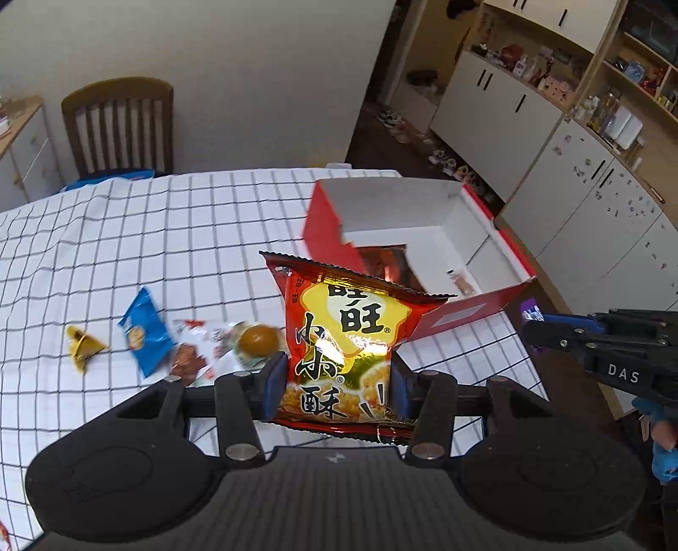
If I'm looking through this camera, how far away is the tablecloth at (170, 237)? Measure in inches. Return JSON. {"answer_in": 16.5}
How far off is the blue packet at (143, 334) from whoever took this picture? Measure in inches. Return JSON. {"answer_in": 11.2}
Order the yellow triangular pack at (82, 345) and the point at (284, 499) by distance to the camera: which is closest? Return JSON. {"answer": "point at (284, 499)"}
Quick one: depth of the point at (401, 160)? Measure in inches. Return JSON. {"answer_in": 90.0}
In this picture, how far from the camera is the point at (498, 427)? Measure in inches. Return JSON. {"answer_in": 2.6}
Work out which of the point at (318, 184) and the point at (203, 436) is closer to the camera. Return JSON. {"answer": "point at (203, 436)"}
